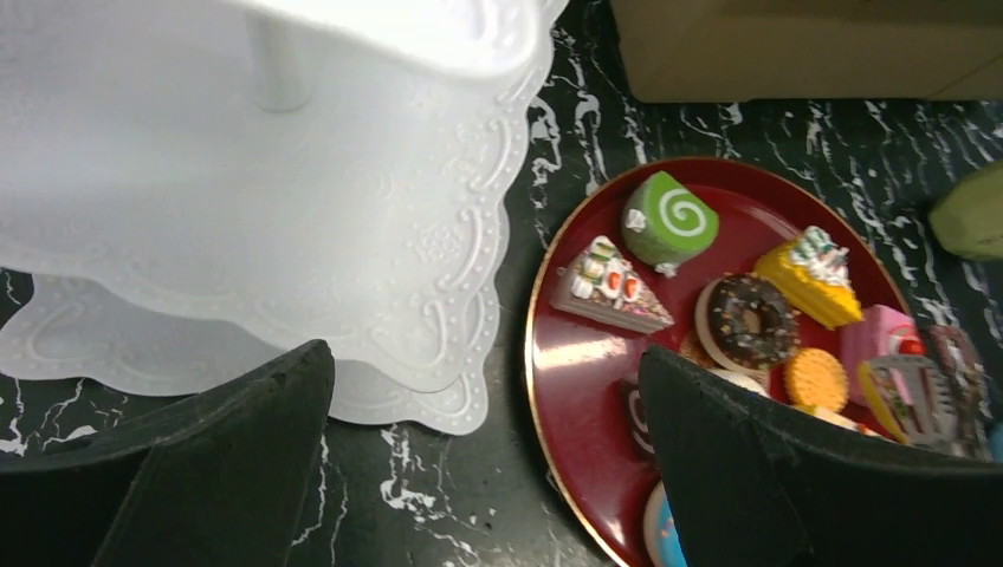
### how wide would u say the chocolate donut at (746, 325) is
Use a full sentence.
The span of the chocolate donut at (746, 325) from edge to edge is 6.7 cm.

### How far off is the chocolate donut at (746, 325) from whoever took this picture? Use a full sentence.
From the look of it, the chocolate donut at (746, 325) is 33.2 cm from the camera.

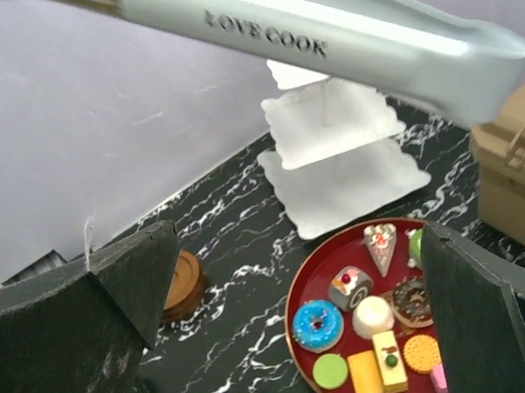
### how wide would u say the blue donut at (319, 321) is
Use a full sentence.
The span of the blue donut at (319, 321) from edge to edge is 7.0 cm.

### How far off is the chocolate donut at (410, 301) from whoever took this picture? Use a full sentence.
From the look of it, the chocolate donut at (410, 301) is 58.5 cm from the camera.

